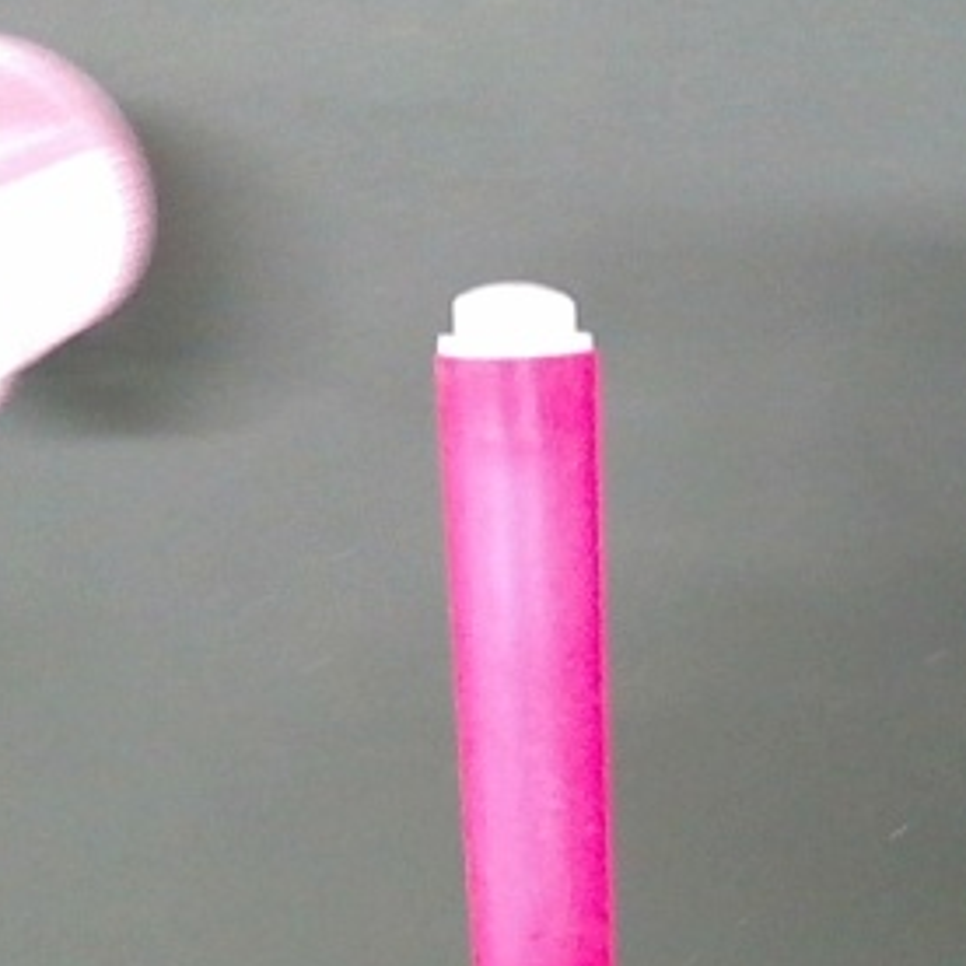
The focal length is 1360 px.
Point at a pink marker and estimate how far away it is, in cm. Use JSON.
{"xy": [523, 467], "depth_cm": 12.3}
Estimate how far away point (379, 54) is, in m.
0.354
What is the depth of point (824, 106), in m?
0.359
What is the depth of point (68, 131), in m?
0.344
